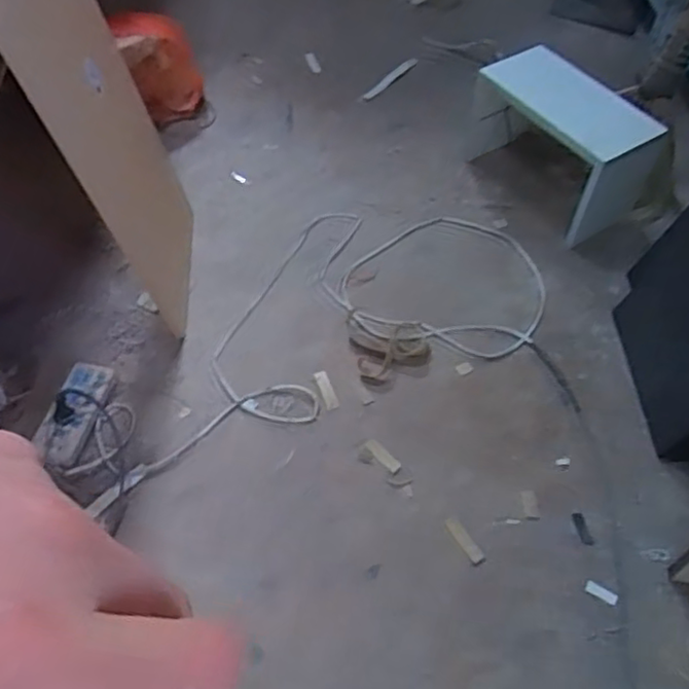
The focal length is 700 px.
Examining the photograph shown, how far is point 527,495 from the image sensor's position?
1.168 meters

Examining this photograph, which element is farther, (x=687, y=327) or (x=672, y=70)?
(x=672, y=70)

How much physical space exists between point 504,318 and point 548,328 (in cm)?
9.4

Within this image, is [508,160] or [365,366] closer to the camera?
[365,366]

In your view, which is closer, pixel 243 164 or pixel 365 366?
pixel 365 366

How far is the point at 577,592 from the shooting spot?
3.557 feet

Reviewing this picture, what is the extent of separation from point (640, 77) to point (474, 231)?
0.490 metres

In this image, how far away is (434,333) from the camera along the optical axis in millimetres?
1358

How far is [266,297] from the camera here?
1.432 m

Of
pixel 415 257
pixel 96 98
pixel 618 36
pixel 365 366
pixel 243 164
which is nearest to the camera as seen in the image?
pixel 96 98

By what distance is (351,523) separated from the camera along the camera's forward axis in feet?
3.815

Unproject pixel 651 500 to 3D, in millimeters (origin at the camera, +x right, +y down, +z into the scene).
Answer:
(507, 257, 1155)

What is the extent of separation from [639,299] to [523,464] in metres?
0.412

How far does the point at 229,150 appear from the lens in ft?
5.585

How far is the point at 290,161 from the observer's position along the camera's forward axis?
1.665 m

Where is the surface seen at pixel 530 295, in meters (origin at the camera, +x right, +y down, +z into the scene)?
(0.373, -0.098, 1.403)

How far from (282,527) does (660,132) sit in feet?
3.372

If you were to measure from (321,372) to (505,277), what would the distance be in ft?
1.450

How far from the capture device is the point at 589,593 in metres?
1.081

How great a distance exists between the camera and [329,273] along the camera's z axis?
1470mm

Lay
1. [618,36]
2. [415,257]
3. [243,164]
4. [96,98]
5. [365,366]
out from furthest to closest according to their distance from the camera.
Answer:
1. [618,36]
2. [243,164]
3. [415,257]
4. [365,366]
5. [96,98]

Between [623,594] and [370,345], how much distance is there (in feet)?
1.977

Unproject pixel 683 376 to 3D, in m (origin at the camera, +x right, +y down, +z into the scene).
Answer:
(0.578, 0.055, 1.192)
